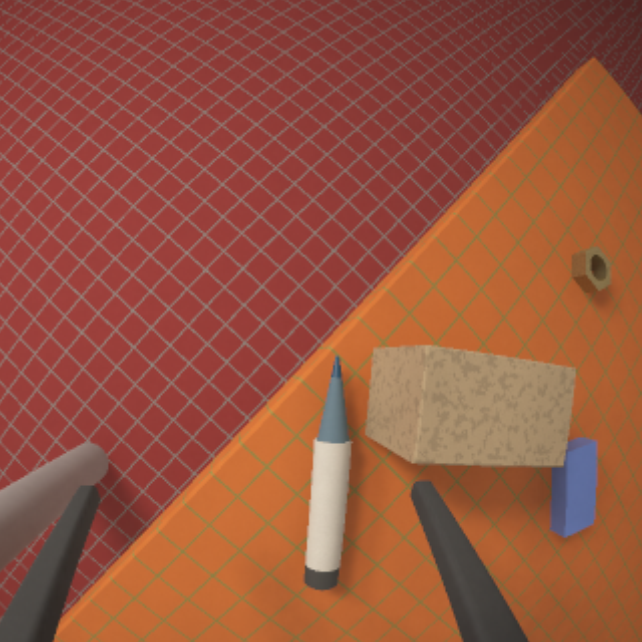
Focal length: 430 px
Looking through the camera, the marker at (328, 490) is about 18.6 cm away.
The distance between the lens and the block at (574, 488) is 21.8 cm.
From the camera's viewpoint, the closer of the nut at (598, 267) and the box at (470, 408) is the box.
